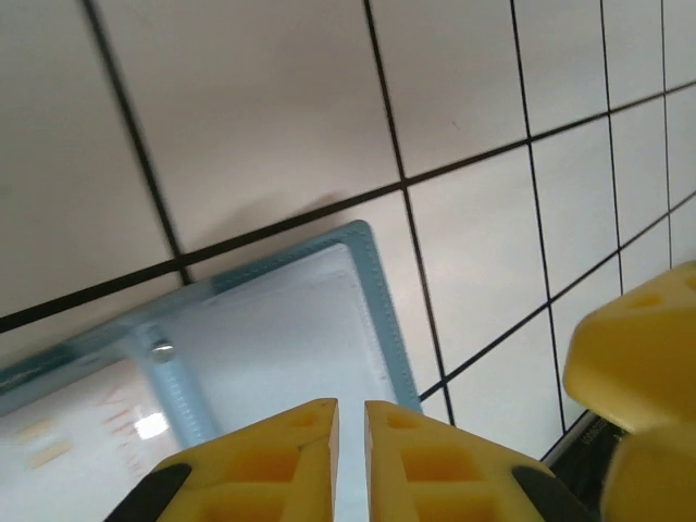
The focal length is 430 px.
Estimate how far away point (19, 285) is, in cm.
11.2
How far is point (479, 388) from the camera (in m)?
0.232
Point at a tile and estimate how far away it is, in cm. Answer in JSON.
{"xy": [78, 220], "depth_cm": 11.8}
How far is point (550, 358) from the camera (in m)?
0.275
